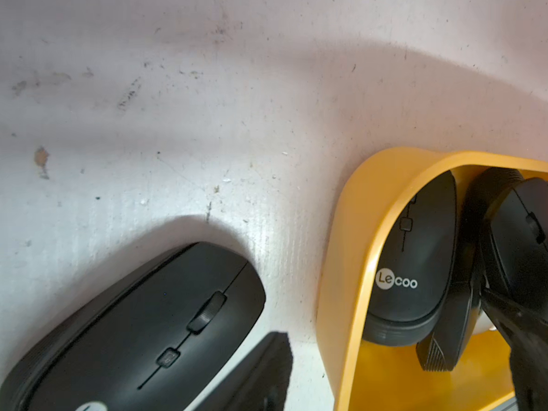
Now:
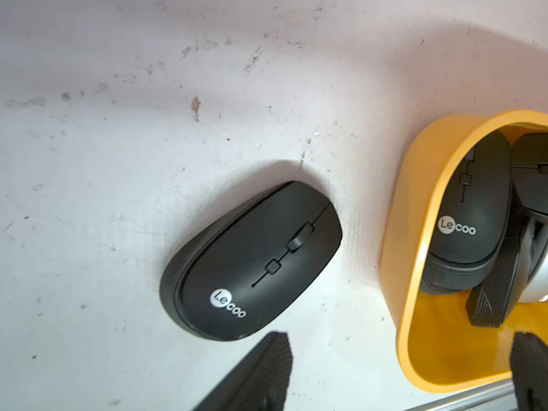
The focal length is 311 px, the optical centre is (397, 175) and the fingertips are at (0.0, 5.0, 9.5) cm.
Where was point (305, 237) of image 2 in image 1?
[214, 311]
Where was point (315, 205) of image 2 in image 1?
[226, 269]
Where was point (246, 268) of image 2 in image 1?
[128, 366]
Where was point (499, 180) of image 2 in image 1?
[444, 219]
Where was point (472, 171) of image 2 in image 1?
[413, 214]
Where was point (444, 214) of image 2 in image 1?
[383, 266]
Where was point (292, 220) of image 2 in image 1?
[196, 293]
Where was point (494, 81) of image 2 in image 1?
[436, 108]
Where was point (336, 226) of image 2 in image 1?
[257, 288]
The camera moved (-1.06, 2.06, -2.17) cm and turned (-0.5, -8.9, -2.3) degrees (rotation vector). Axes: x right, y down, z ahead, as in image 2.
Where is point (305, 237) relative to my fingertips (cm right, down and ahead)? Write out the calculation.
Match in image 1: (214, 311)
Lens distortion: small
Without the rotation = (214, 311) rotated by (0.5, 8.9, 2.3) degrees = (270, 292)
Disparity in y = 292 − 237 = 55 px
Pixels from centre = 292 − 175 = 117 px
Depth = (focal length × move down − pixels from centre × move ahead) ÷ disparity = (311 × 2.06 − 117 × (-2.17)) ÷ 55 = (640.66 − (-253.89)) ÷ 55 = 894.55 ÷ 55 = 16.3 cm
Right of the camera ≈ -4.8 cm
Down from the camera ≈ 3.0 cm
Offset = (right, down, depth) − fingertips = (-4.8, 3.0, 16.3) − (0.0, 5.0, 9.5) = (-4.8, -2.0, 6.8) cm
Between the fingers? no
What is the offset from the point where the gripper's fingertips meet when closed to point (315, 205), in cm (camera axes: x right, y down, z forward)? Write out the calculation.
Match in image 1: (226, 269)
Lens distortion: small
Without the rotation = (226, 269) rotated by (0.5, 8.9, 2.3) degrees = (281, 254)
Disparity in y = 254 − 205 = 49 px
Pixels from centre = 254 − 175 = 79 px
Depth = (focal length × move down − pixels from centre × move ahead) ÷ disparity = (311 × 2.06 − 79 × (-2.17)) ÷ 49 = (640.66 − (-171.43)) ÷ 49 = 812.09 ÷ 49 = 16.6 cm
Right of the camera = (x − centre x) × depth ÷ focal length = (315 − 397) × 16.6 ÷ 311 = -4.4 cm
Down from the camera = (y − centre y) × depth ÷ focal length = (205 − 175) × 16.6 ÷ 311 = 1.6 cm
Offset = (right, down, depth) − fingertips = (-4.4, 1.6, 16.6) − (0.0, 5.0, 9.5) = (-4.4, -3.4, 7.1) cm
Between the fingers? no
